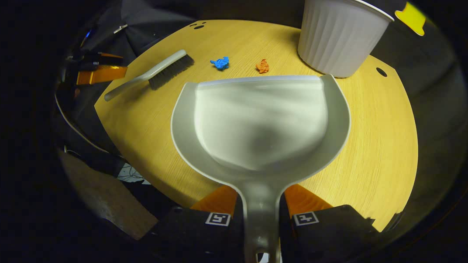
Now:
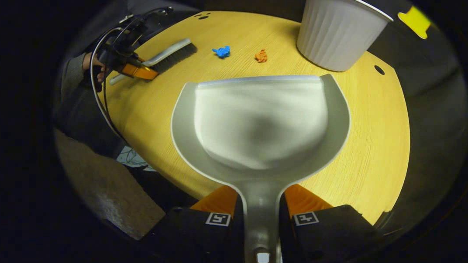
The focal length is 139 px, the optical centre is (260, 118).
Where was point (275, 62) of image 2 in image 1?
[277, 72]
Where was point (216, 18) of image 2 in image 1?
[213, 27]
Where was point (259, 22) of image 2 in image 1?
[256, 31]
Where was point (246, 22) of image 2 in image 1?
[244, 31]
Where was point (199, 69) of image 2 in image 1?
[199, 81]
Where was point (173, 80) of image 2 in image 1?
[173, 93]
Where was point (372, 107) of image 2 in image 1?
[378, 111]
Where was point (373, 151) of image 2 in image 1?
[383, 155]
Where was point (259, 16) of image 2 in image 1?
[256, 24]
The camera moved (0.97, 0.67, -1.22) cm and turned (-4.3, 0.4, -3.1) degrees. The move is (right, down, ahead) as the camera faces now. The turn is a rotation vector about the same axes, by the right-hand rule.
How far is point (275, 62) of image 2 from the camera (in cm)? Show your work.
In image 1: (277, 72)
Lens distortion: too large to triangulate
Depth ≈ 28.9 cm
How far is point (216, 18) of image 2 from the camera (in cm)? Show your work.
In image 1: (213, 27)
Lens distortion: too large to triangulate
Depth ≈ 43.7 cm
